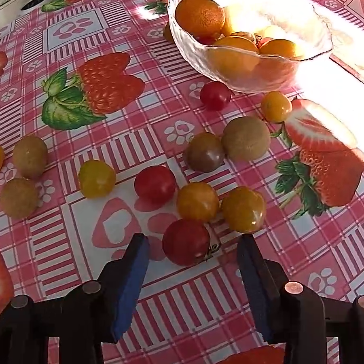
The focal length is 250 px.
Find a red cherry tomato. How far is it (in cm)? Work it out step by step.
Location: (185, 241)
Edge pixels: (166, 256), (207, 229)
Size in the image = sqrt((207 - 166)^2 + (256 - 229)^2) = 49 px
True size: about 2.3 cm
Distance from the camera = focal length * true size / size in the image = 250 * 2.3 / 49 = 11.7 cm
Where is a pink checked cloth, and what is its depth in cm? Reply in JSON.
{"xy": [94, 21], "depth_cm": 23.0}
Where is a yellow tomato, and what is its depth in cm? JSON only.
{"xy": [243, 209], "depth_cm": 11.8}
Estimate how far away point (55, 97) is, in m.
0.175
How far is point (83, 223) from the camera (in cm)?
13.1
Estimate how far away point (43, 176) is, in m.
0.144
